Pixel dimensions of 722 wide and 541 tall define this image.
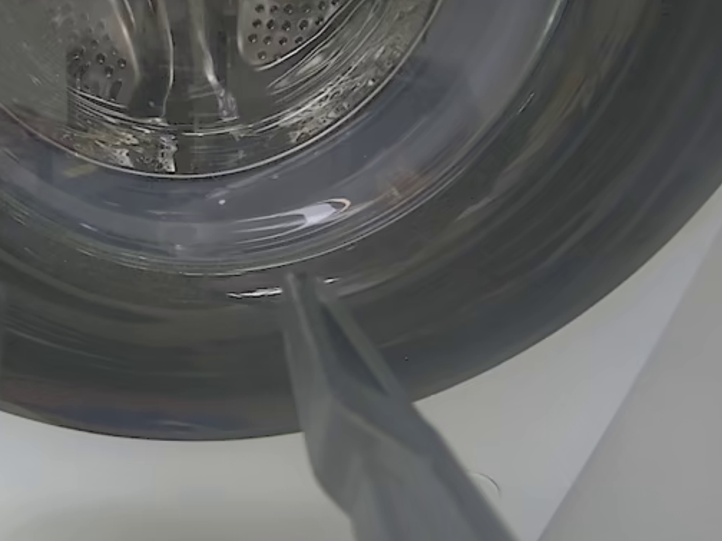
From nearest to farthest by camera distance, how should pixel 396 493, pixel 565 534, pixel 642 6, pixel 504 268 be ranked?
1. pixel 396 493
2. pixel 642 6
3. pixel 504 268
4. pixel 565 534

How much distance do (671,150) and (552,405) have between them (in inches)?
8.66

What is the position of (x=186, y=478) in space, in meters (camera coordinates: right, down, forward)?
(-0.117, 0.143, 0.472)

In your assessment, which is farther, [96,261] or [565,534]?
[565,534]

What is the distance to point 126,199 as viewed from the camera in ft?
1.209

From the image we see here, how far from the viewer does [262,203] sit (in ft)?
1.280

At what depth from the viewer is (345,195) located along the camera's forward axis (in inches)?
15.41

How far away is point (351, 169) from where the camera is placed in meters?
0.393

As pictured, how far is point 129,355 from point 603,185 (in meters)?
0.245

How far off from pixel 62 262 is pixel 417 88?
0.675 feet

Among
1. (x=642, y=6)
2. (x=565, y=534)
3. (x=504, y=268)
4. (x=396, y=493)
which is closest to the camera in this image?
(x=396, y=493)

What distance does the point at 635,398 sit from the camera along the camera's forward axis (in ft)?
2.908

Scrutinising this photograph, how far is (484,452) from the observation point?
0.534 metres

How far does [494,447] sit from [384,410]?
478mm

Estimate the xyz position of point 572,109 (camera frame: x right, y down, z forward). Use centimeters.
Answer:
(9.3, -7.4, 35.2)

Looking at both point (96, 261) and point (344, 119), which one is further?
point (344, 119)

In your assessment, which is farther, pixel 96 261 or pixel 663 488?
pixel 663 488

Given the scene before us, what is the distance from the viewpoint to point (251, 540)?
0.530 metres

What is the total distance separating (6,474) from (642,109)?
16.27 inches

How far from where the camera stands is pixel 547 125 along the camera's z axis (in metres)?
0.356

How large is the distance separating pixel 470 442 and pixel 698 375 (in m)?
0.523

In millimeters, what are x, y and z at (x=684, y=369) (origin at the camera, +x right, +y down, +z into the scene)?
(369, 117, 948)

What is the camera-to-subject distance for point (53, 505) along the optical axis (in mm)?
455
